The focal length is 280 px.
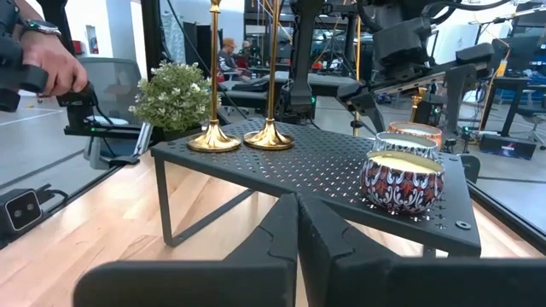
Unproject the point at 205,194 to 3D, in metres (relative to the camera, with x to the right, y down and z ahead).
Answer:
(-0.120, 0.070, 0.508)

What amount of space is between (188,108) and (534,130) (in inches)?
195.79

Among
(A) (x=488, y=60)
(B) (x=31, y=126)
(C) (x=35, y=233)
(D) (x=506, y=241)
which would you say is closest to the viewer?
(A) (x=488, y=60)

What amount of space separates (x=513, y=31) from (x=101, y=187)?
15.744 ft

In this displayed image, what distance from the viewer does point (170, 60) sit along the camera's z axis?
72.5 centimetres

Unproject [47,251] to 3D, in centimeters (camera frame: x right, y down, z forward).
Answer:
(-28.2, 12.1, 34.6)

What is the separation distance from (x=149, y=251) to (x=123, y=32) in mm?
4637

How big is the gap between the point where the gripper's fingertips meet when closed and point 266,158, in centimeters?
20.1

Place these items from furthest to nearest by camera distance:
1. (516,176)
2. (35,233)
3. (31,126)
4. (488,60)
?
(31,126) > (516,176) > (35,233) > (488,60)

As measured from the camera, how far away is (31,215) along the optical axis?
1.249ft

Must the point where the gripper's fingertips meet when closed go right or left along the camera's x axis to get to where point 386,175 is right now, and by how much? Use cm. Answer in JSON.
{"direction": "right", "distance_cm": 7.5}

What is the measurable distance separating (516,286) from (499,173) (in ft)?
12.654

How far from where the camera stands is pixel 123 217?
0.422m

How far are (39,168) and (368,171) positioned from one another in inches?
125.26

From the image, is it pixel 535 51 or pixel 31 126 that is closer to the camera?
pixel 535 51

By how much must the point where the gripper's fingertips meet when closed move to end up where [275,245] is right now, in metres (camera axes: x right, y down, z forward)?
(-0.009, 0.002, -0.046)

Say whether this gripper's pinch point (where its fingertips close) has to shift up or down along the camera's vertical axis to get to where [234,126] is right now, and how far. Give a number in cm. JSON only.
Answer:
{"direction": "up", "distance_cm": 6.3}

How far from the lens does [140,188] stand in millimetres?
513

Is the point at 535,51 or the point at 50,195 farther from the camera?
the point at 535,51

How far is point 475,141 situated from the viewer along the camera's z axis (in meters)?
3.591

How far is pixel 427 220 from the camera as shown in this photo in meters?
0.203

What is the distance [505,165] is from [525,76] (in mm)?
1228

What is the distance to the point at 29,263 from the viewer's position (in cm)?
32.5

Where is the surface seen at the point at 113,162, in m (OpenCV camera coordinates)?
(-0.350, 0.015, 0.614)

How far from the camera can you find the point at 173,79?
561 mm

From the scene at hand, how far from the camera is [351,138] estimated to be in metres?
0.403

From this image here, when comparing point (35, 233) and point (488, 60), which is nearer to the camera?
point (488, 60)
